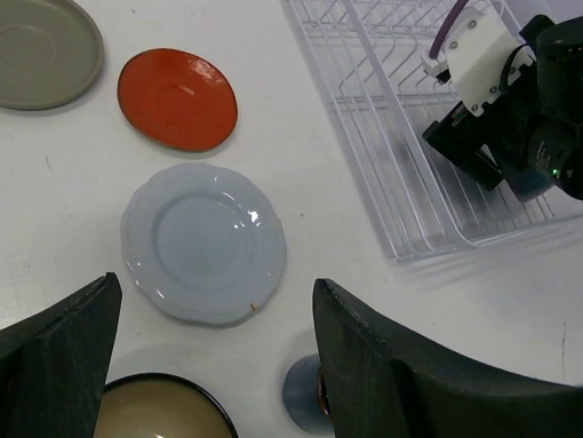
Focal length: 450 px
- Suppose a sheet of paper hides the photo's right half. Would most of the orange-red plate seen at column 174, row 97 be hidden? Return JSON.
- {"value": "no"}
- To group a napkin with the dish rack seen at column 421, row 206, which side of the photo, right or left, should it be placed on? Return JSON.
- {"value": "right"}
